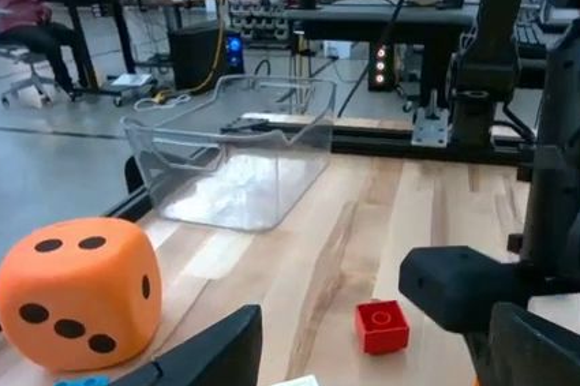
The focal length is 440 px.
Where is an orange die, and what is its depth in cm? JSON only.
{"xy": [78, 289], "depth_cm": 26.9}
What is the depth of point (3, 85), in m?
4.304
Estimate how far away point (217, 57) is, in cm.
387.2
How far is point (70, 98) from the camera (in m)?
3.976
